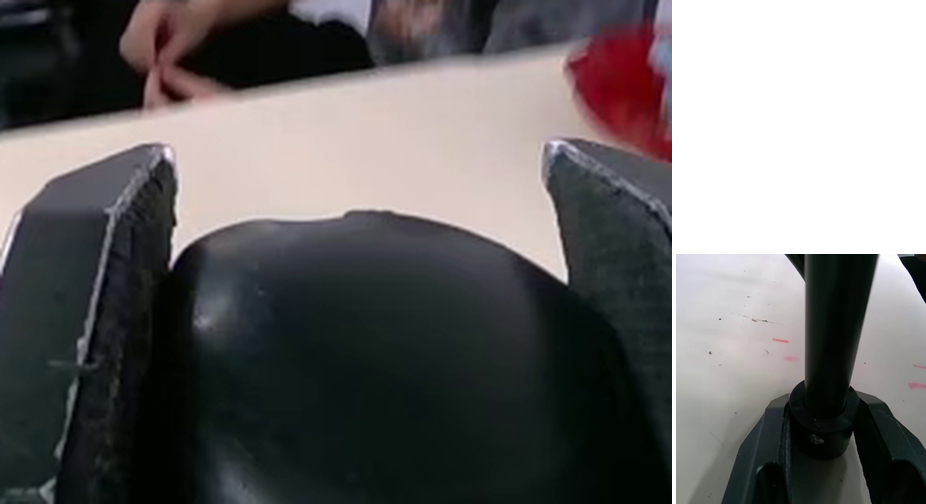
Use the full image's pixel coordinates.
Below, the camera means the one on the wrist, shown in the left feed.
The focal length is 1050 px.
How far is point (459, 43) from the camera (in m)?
1.216
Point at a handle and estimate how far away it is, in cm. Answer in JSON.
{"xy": [377, 451], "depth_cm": 6.7}
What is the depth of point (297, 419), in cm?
6.9
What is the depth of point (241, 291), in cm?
7.9
